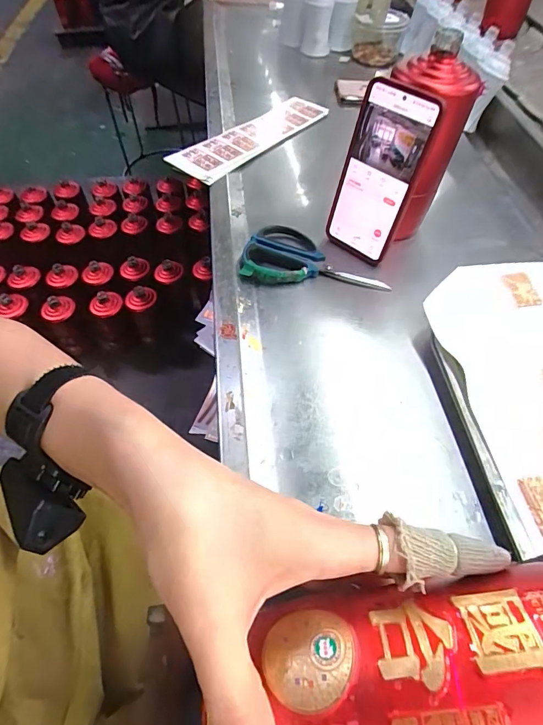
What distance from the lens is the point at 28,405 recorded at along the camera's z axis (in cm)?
24.4

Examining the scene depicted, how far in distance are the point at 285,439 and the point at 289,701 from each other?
0.202 m

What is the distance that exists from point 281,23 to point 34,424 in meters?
1.069

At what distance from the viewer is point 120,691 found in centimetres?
32.2

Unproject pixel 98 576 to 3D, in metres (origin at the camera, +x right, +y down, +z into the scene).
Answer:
(-0.152, 0.187, 0.363)

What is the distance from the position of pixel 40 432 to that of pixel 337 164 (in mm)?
906

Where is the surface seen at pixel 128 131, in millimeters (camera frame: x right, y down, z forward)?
(-633, -1023, 1839)

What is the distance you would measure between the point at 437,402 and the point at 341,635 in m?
0.259

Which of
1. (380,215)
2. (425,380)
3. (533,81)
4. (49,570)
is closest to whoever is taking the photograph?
(49,570)

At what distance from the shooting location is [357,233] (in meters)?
0.480

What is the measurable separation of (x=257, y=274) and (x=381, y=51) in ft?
2.533

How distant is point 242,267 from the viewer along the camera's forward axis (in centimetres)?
46.2

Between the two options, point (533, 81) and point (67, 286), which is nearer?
point (533, 81)

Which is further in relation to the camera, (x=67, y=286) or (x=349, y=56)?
(x=67, y=286)

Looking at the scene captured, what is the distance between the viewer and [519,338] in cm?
40.0

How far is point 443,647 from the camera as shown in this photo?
16.3cm

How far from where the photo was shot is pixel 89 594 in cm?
34.8

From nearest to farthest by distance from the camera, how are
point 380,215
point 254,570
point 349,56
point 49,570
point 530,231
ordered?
point 254,570 → point 49,570 → point 380,215 → point 530,231 → point 349,56

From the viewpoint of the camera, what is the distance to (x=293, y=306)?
442 mm

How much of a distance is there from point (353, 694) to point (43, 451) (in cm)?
20.1

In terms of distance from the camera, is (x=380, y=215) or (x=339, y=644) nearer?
(x=339, y=644)

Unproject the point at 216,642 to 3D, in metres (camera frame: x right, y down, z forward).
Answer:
(-0.020, 0.101, 0.150)

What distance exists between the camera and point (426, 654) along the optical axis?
162mm
